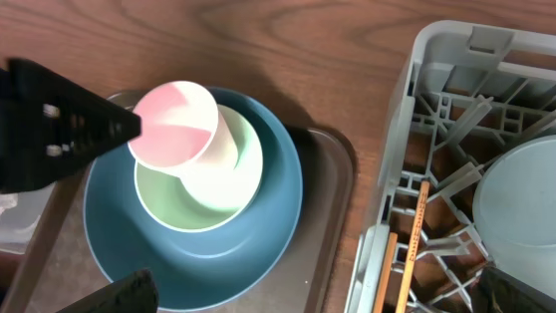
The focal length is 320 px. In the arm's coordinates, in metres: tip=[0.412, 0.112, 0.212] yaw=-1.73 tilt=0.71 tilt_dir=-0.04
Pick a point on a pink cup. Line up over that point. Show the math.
Pink cup: pixel (185, 140)
Going straight down, the gripper lands at: (334, 278)
Error right in the image ≈ -0.123 m
Error up in the image ≈ 0.113 m
Image right, in the arm's axes = (cos(yaw), sin(yaw)) = (cos(-1.73), sin(-1.73)) = (-0.159, -0.987)
Image up, in the arm's axes = (-sin(yaw), cos(yaw)) = (0.987, -0.159)
Move = error right · image right + error up · image up = -0.123 · (-0.159, -0.987) + 0.113 · (0.987, -0.159) = (0.131, 0.103) m
New position = tip + move = (0.412, 0.112) + (0.131, 0.103) = (0.543, 0.215) m
Distance to move = √(0.131² + 0.103²) = 0.167 m
Lined up to begin with (within 0.02 m)? 0.167 ≥ 0.02, so no
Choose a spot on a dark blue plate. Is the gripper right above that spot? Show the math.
Dark blue plate: pixel (207, 265)
Going straight down, the gripper lands at: (334, 278)
Error right in the image ≈ -0.123 m
Error up in the image ≈ 0.011 m
Image right, in the arm's axes = (cos(yaw), sin(yaw)) = (cos(-1.73), sin(-1.73)) = (-0.159, -0.987)
Image up, in the arm's axes = (-sin(yaw), cos(yaw)) = (0.987, -0.159)
Move = error right · image right + error up · image up = -0.123 · (-0.159, -0.987) + 0.011 · (0.987, -0.159) = (0.030, 0.120) m
New position = tip + move = (0.412, 0.112) + (0.030, 0.120) = (0.442, 0.232) m
Distance to move = √(0.030² + 0.120²) = 0.124 m
Lined up (within 0.02 m)? 0.124 ≥ 0.02, so no
